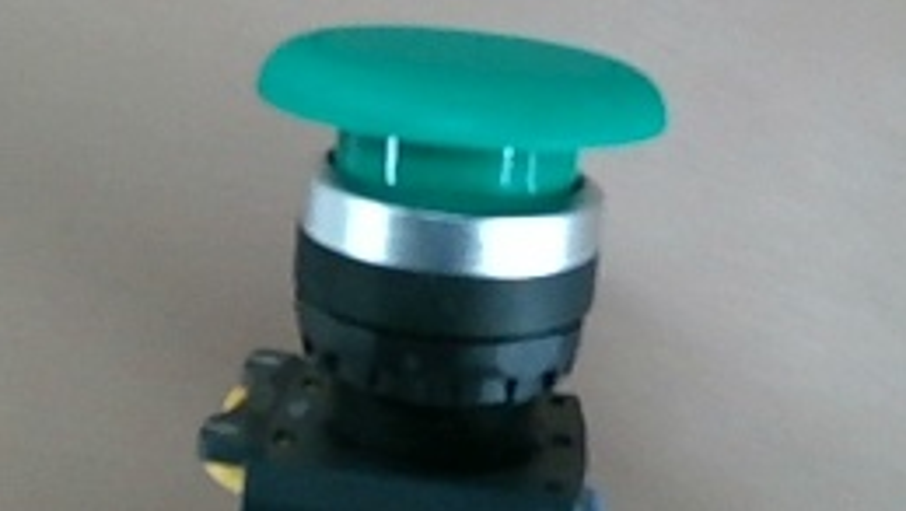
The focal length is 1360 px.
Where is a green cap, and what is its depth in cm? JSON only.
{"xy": [456, 85], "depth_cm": 12.3}
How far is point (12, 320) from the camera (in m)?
0.340
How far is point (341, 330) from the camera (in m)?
0.130
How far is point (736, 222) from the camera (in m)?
0.331
